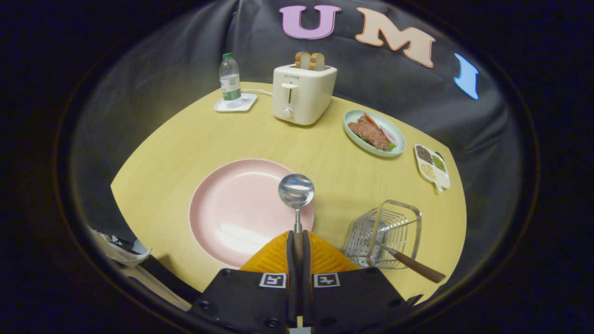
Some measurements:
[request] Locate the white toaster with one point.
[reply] (x=301, y=95)
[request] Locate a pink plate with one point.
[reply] (x=236, y=208)
